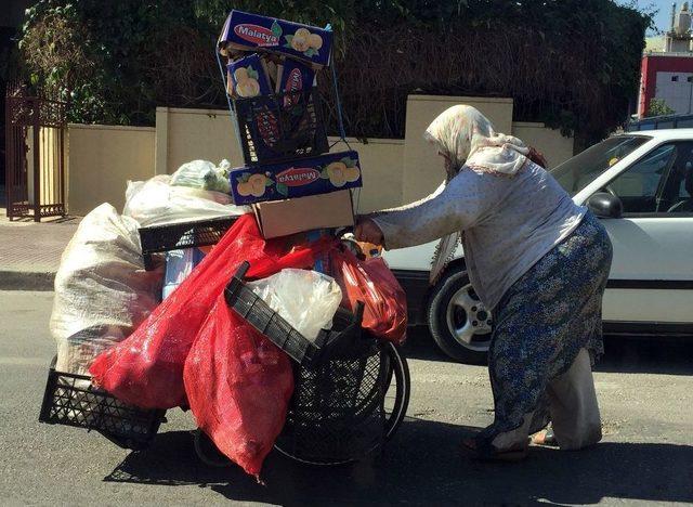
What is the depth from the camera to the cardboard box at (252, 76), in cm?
387.7
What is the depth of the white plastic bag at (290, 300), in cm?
384.8
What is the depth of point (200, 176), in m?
4.609
